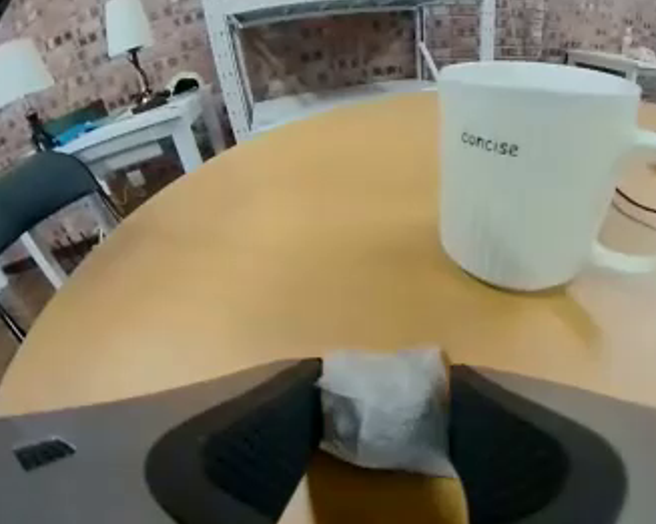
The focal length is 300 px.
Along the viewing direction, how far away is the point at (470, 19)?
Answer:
about 4.0 feet
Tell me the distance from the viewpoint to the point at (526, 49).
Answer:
about 4.4 feet
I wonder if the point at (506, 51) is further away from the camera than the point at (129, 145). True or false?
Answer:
true
